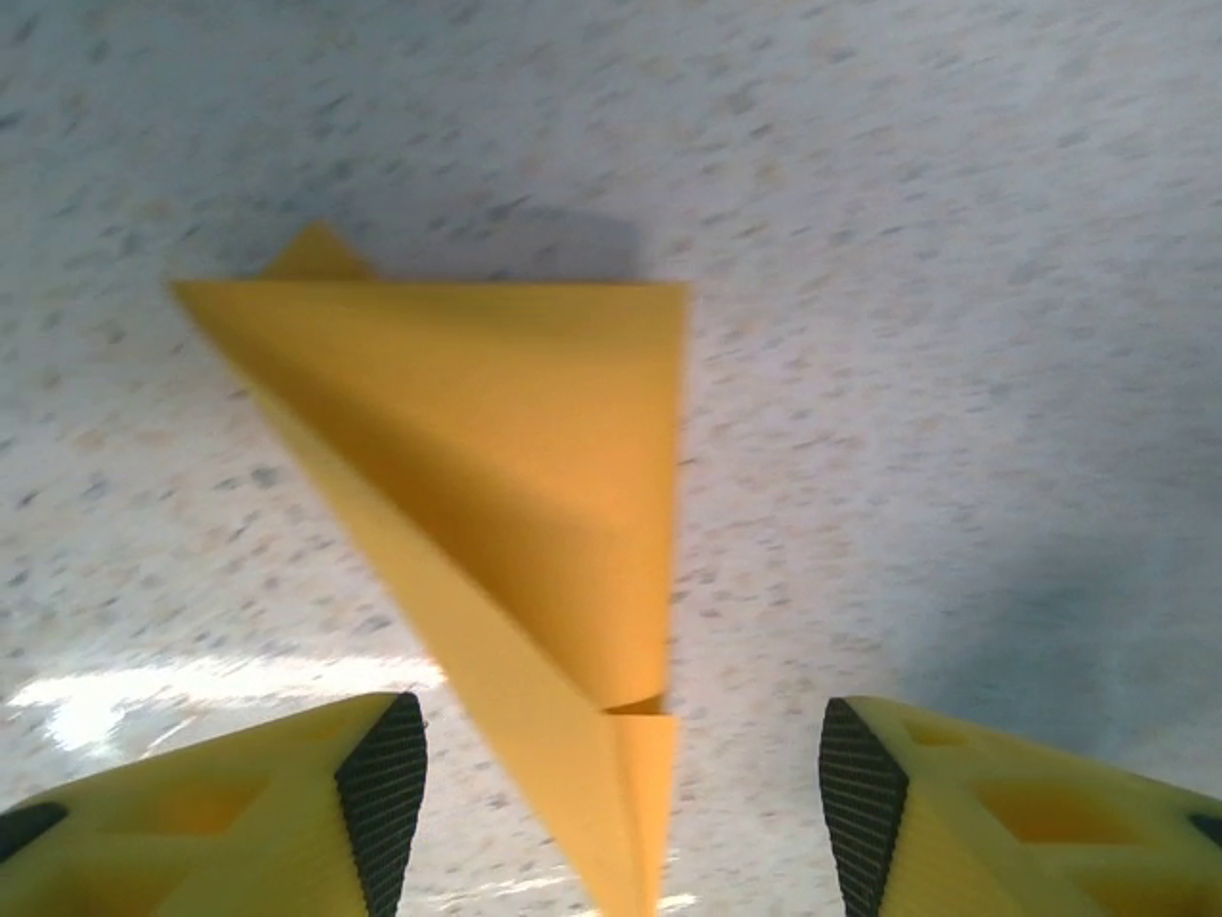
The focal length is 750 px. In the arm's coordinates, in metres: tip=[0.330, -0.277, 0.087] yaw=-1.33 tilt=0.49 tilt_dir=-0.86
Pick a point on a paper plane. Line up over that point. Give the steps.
Paper plane: pixel (516, 480)
Going straight down, the gripper lands at: (480, 546)
Error right in the image ≈ 0.008 m
Error up in the image ≈ 0.013 m
Image right, in the arm's axes = (cos(yaw), sin(yaw)) = (cos(-1.33), sin(-1.33)) = (0.238, -0.971)
Image up, in the arm's axes = (-sin(yaw), cos(yaw)) = (0.971, 0.238)
Move = error right · image right + error up · image up = 0.008 · (0.238, -0.971) + 0.013 · (0.971, 0.238) = (0.015, -0.005) m
Goal = tip + move = (0.330, -0.277) + (0.015, -0.005) = (0.345, -0.282) m
Length of the move = √(0.015² + (-0.005)²) = 0.016 m
Lined up before moving (within 0.02 m)? 0.016 < 0.02, so yes
